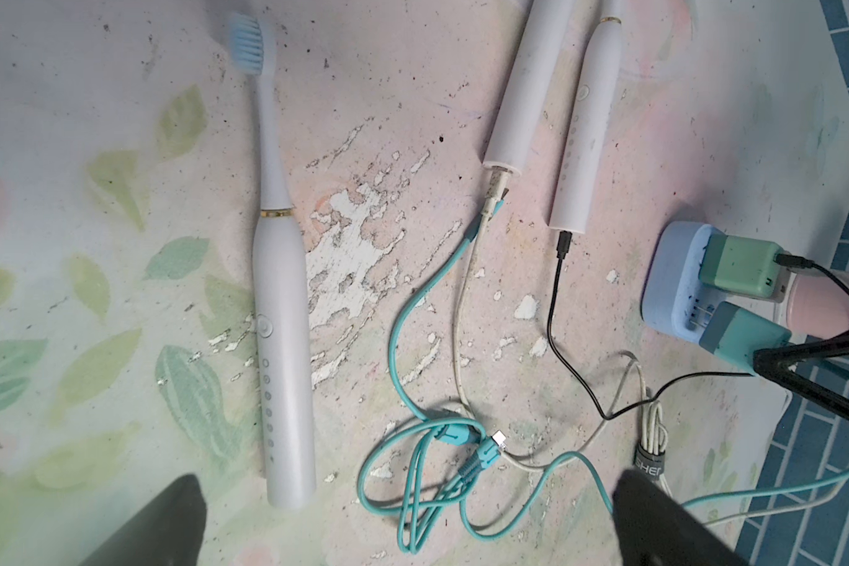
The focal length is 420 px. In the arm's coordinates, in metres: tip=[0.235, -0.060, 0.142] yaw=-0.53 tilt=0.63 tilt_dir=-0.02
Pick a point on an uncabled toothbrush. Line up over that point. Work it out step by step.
Uncabled toothbrush: at (283, 359)
Where the gripper would land: (275, 324)
Error right in the image ≈ 0.003 m
Error up in the image ≈ -0.015 m
Image right, in the arm's axes = (cos(yaw), sin(yaw)) = (cos(-0.53), sin(-0.53)) = (0.863, -0.506)
Image up, in the arm's axes = (-sin(yaw), cos(yaw)) = (0.506, 0.863)
Move = error right × image right + error up × image up = 0.003 × (0.863, -0.506) + (-0.015) × (0.506, 0.863) = (-0.005, -0.014) m
New position = tip + move = (0.235, -0.060) + (-0.005, -0.014) = (0.230, -0.074) m
Length of the move = √((-0.005)² + (-0.014)²) = 0.015 m
Lined up before moving (within 0.02 m)? 0.015 < 0.02, so yes
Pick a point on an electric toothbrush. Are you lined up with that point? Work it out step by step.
Electric toothbrush: at (527, 56)
Where the gripper would land: (275, 324)
Error right in the image ≈ 0.160 m
Error up in the image ≈ 0.124 m
Image right, in the arm's axes = (cos(yaw), sin(yaw)) = (cos(-0.53), sin(-0.53)) = (0.863, -0.506)
Image up, in the arm's axes = (-sin(yaw), cos(yaw)) = (0.506, 0.863)
Move = error right × image right + error up × image up = 0.160 × (0.863, -0.506) + 0.124 × (0.506, 0.863) = (0.201, 0.026) m
New position = tip + move = (0.235, -0.060) + (0.201, 0.026) = (0.436, -0.034) m
Length of the move = √(0.201² + 0.026²) = 0.203 m
Lined up (within 0.02 m)? 0.203 ≥ 0.02, so no
